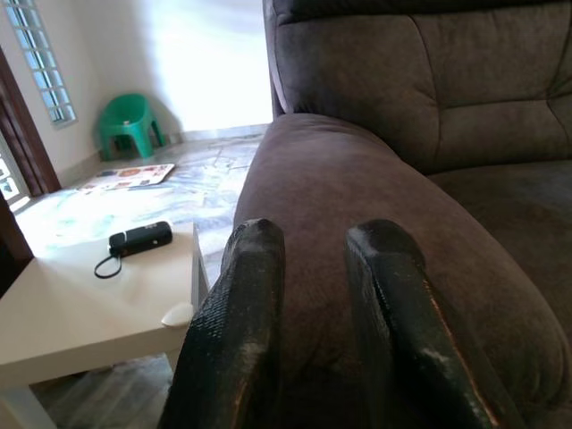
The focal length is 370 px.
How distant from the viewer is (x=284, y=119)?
2.394 feet

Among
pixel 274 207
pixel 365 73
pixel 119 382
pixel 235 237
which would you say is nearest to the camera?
pixel 235 237

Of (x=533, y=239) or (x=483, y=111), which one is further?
(x=483, y=111)

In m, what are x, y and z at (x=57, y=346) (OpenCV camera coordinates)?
(-0.321, 0.189, 0.501)

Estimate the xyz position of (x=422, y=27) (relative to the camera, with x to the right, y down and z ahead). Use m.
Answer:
(0.263, -0.360, 0.701)

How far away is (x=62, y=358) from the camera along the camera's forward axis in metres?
0.501

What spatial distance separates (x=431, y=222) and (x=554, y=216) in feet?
1.001

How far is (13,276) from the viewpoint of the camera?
0.740 metres

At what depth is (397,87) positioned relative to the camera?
695mm

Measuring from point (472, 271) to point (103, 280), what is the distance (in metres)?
0.606

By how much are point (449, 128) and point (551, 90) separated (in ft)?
0.777

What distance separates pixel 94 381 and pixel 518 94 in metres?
1.147

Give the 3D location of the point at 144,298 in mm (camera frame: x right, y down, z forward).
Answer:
(-231, 140, 580)

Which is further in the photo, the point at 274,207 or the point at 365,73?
the point at 365,73

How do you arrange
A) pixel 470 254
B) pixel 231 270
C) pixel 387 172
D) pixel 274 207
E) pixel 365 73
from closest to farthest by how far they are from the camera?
pixel 231 270
pixel 470 254
pixel 274 207
pixel 387 172
pixel 365 73

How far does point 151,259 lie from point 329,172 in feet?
1.525

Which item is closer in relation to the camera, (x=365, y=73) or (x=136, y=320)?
(x=136, y=320)

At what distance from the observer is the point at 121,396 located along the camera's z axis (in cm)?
81.9

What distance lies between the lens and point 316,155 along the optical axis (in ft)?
1.419

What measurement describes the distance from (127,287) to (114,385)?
1.282 ft

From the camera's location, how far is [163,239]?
0.741 m

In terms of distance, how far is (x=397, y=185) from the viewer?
354mm

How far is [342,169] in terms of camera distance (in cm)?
37.8
